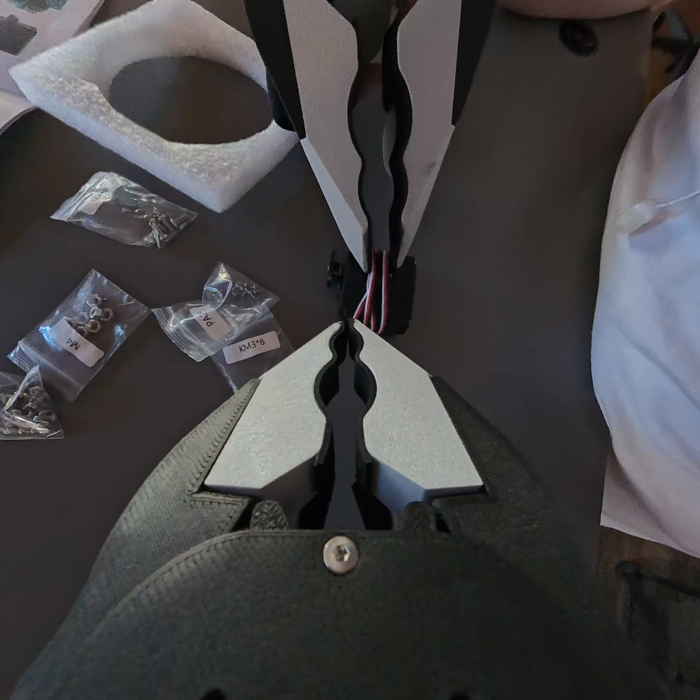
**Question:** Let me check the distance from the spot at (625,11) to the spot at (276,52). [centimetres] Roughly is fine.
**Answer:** Estimated: 35 cm.

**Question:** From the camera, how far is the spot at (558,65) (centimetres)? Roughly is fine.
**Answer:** It's 24 cm away.

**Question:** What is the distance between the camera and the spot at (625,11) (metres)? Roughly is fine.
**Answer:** 0.25 m from the camera.

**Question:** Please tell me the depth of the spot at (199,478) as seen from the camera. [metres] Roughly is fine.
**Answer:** About 0.07 m from the camera.

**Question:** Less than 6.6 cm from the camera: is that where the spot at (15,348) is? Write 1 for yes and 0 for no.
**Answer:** 0

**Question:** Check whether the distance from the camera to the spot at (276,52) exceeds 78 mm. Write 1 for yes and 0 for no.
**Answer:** 1

